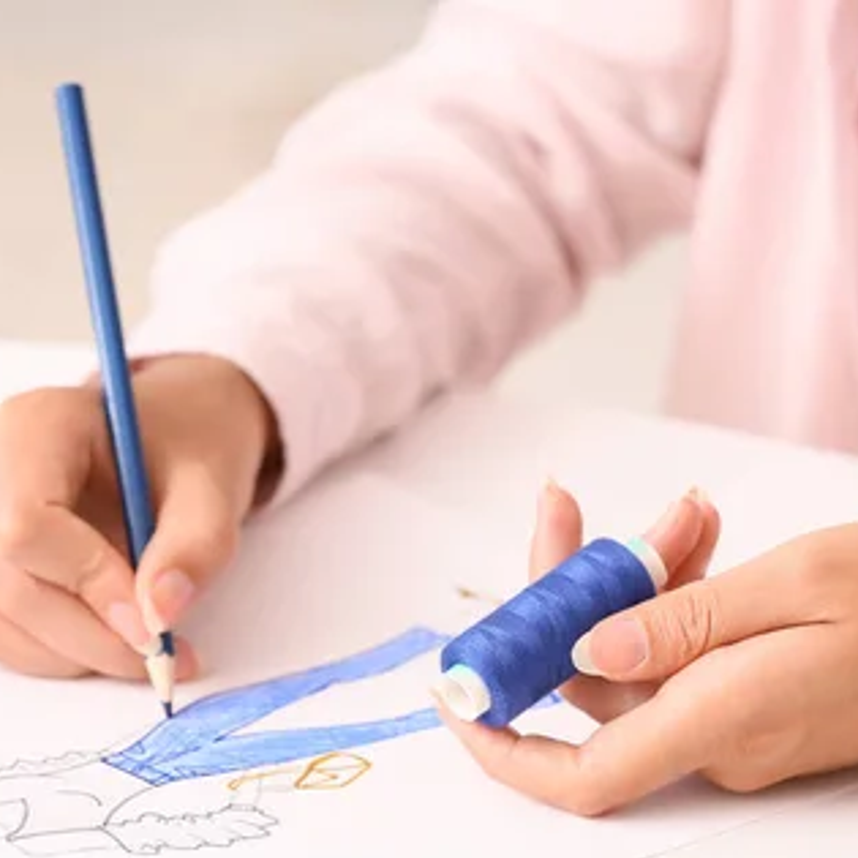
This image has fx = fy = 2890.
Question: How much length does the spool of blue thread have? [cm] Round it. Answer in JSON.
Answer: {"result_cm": 6}

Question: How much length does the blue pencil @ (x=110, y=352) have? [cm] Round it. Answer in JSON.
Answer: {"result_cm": 16}

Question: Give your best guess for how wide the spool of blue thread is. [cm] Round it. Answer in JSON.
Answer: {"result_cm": 2}

